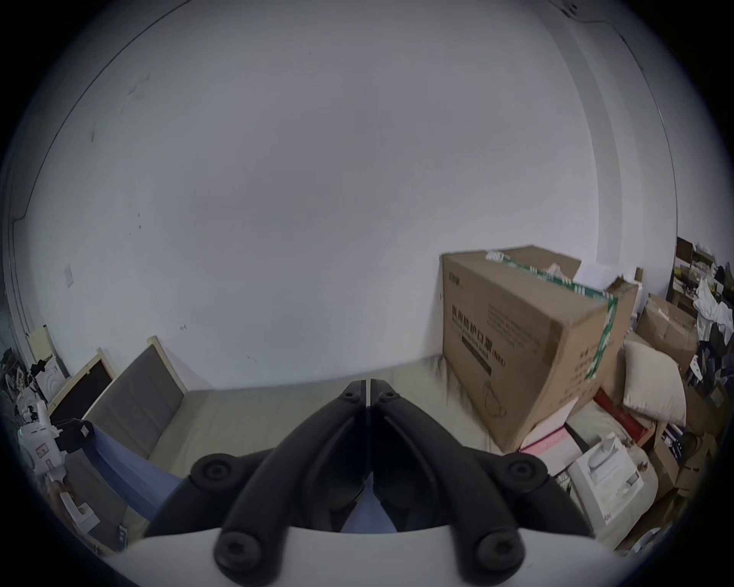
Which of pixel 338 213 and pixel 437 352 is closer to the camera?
pixel 338 213

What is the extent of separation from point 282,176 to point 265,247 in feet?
0.903

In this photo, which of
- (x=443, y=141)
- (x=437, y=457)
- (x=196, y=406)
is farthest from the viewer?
(x=196, y=406)

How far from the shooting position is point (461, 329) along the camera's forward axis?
78.4 cm

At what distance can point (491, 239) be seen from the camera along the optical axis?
857 millimetres

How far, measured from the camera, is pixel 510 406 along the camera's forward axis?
1.572ft

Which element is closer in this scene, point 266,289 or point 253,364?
point 266,289

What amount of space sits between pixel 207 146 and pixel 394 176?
76.4 cm

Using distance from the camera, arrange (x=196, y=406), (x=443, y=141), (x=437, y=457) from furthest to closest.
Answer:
(x=196, y=406) → (x=443, y=141) → (x=437, y=457)

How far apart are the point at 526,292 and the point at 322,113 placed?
87.6 centimetres

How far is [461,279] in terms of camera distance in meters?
0.731

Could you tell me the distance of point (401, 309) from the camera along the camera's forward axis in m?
0.925

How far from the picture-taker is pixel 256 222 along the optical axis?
0.724 m

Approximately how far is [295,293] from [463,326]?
670 mm

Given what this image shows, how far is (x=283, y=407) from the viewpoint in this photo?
0.825m

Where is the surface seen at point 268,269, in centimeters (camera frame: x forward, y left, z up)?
(79.3, 38.4, 9.7)

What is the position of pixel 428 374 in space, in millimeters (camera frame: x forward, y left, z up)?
(914, -278, -365)

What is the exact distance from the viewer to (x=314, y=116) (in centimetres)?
60.2

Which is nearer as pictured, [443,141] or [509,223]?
[443,141]

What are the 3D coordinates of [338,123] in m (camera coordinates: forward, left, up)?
(0.625, 0.104, 0.617)

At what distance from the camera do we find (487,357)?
0.613m

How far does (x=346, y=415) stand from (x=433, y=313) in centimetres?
93.0

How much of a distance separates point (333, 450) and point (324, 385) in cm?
98.0
